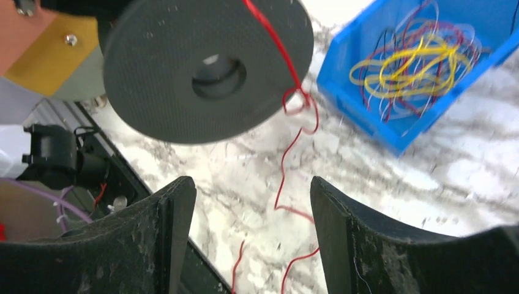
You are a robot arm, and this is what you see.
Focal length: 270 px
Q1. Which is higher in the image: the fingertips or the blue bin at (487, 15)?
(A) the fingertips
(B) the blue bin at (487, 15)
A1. B

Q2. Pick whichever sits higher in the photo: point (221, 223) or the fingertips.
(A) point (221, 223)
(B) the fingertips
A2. B

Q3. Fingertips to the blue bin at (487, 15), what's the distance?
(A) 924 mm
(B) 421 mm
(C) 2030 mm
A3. B

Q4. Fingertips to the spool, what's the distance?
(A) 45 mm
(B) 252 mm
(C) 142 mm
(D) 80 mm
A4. C

